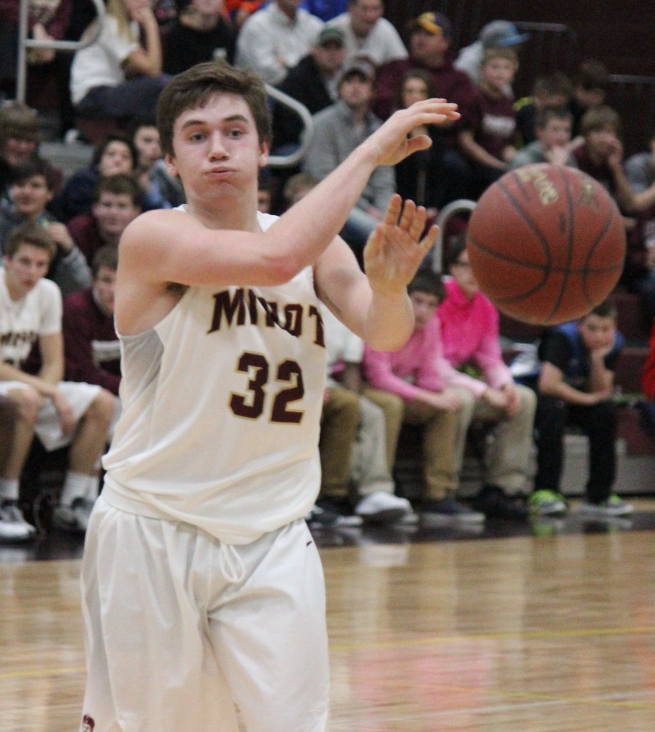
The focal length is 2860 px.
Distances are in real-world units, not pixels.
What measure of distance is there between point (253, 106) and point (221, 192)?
21cm

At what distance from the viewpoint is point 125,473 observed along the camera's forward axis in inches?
214

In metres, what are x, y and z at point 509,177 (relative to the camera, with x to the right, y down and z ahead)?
(0.73, -0.75, 11.40)

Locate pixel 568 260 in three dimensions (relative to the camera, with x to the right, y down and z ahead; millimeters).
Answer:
(879, -384, 10453)

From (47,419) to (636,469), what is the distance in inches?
253

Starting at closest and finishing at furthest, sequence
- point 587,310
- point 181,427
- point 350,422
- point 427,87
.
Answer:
point 181,427, point 587,310, point 350,422, point 427,87

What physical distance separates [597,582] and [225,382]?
293 inches

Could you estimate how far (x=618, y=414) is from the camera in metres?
19.0

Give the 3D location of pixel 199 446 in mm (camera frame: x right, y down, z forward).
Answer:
(-238, 150, 5320)

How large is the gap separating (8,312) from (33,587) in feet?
10.4

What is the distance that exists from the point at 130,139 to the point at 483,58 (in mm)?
5430

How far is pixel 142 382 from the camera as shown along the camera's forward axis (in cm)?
544

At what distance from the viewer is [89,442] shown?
46.9 ft

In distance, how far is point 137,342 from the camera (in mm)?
5414

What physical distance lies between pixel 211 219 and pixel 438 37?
15.1m

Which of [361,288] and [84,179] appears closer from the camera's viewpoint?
[361,288]

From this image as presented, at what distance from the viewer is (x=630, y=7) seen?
2744 centimetres

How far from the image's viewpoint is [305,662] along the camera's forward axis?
17.0 feet

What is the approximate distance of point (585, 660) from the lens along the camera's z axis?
9195 millimetres

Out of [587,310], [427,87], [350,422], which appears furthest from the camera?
[427,87]

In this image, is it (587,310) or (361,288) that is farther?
(587,310)

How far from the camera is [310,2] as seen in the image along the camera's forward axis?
22.5 meters

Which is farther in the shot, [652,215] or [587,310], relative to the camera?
[652,215]
